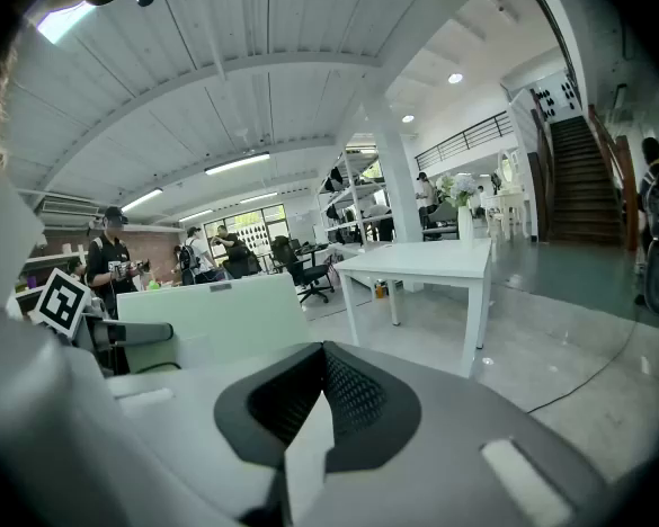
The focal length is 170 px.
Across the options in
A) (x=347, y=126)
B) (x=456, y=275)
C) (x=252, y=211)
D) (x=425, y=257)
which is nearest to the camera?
(x=456, y=275)

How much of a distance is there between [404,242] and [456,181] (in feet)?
4.420

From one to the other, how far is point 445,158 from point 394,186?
6.894 metres

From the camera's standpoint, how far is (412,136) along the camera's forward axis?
22.683ft

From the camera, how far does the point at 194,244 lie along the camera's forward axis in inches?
101.30

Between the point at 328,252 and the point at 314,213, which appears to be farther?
the point at 314,213

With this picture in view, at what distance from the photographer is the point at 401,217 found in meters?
1.888

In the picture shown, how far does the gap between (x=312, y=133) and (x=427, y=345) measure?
366.0 cm

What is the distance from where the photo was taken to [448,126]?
5.002 m

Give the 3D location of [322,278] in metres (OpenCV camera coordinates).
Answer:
(-0.132, 0.300, 3.339)

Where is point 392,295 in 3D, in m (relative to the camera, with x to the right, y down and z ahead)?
(0.570, 0.291, 1.478)

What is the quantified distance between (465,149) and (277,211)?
24.531 ft

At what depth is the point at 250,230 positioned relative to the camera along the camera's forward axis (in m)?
4.647

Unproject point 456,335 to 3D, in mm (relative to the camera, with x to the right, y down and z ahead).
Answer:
(1030, 583, 1145)

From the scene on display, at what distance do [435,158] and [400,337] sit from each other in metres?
8.540

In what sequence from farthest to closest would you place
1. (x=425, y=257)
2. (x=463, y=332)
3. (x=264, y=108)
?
(x=264, y=108) > (x=463, y=332) > (x=425, y=257)

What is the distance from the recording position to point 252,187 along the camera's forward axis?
14.170 feet

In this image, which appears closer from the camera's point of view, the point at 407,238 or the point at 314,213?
the point at 407,238

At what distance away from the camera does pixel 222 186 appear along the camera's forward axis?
12.563 ft

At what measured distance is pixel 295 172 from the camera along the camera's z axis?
452.6 cm

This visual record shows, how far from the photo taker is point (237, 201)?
14.480ft

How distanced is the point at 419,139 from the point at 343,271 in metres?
9.362

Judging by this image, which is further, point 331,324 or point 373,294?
point 373,294
